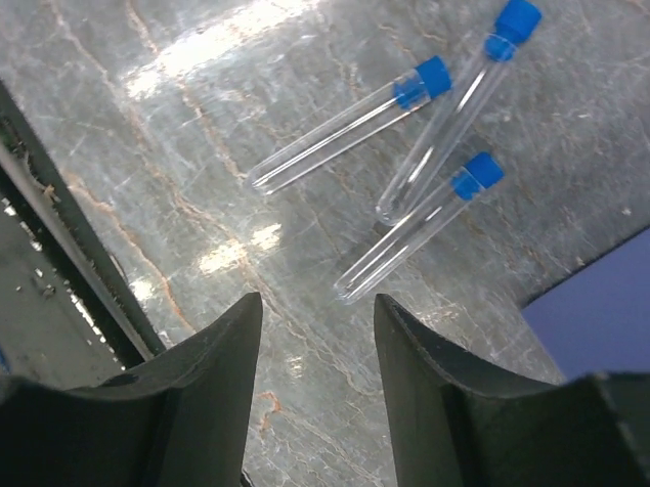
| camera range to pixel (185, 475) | 2.7 inches |
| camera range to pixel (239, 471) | 4.2 inches |
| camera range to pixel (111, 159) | 6.6 inches |
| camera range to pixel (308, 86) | 6.0 inches |
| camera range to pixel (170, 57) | 6.0 inches |
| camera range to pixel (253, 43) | 5.8 inches |
